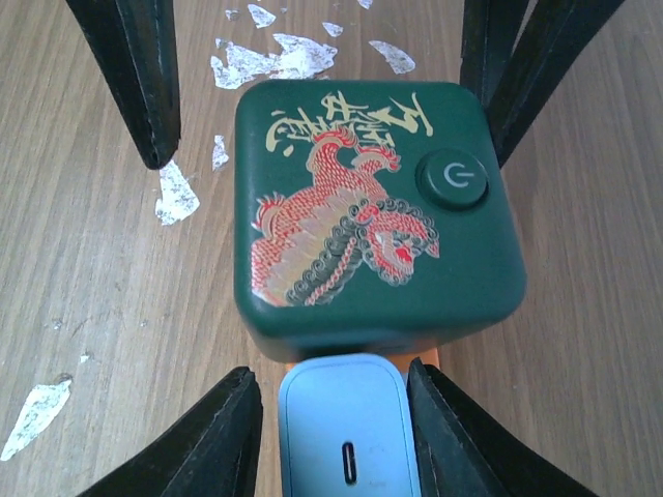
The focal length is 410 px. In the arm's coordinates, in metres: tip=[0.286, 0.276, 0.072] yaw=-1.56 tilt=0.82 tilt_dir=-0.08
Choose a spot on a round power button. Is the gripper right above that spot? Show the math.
Round power button: pixel (452, 178)
Spot straight below the gripper: (335, 389)
Gap right in the picture ≈ 0.020 m
Gap up in the picture ≈ 0.038 m
Picture right, in the arm's axes = (cos(yaw), sin(yaw)) = (cos(-1.56), sin(-1.56)) = (0.011, -1.000)
Picture up, in the arm's axes = (-sin(yaw), cos(yaw)) = (1.000, 0.011)
Move = gap right * picture right + gap up * picture up = 0.020 * (0.011, -1.000) + 0.038 * (1.000, 0.011) = (0.038, -0.020) m
Goal = tip + move = (0.286, 0.276) + (0.038, -0.020) = (0.324, 0.256) m
Length of the move = sqrt(0.038^2 + (-0.020)^2) = 0.043 m
Lined up (within 0.02 m)? 0.043 >= 0.02, so no
